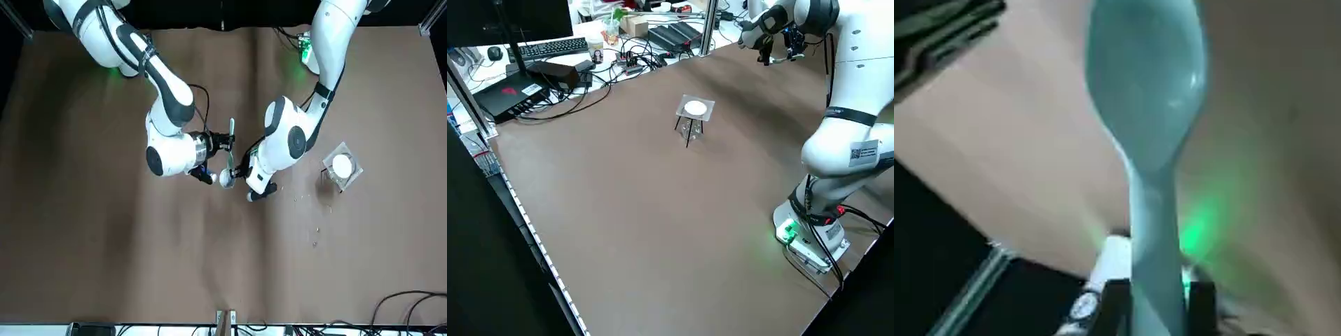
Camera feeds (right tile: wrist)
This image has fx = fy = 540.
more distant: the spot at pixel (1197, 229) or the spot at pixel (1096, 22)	spot at pixel (1197, 229)
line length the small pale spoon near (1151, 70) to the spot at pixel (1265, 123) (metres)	0.308
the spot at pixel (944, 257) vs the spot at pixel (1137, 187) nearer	spot at pixel (1137, 187)
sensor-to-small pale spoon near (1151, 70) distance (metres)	0.142
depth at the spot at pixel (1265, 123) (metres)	0.428
